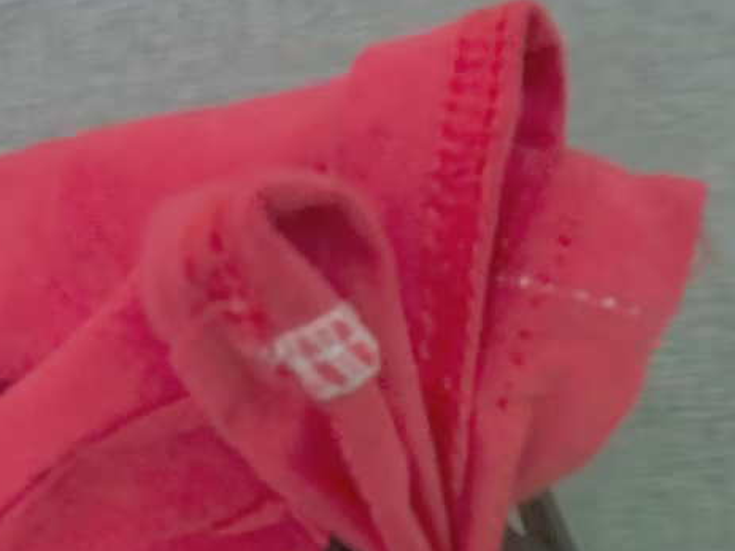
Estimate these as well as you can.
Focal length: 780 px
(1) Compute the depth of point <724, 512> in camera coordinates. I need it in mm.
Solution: 130 mm
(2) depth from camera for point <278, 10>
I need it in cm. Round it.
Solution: 16 cm
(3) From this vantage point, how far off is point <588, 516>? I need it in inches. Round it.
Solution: 5 in
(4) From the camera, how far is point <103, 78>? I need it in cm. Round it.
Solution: 16 cm
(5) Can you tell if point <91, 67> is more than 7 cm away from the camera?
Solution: Yes
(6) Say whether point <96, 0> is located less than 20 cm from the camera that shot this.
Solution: Yes
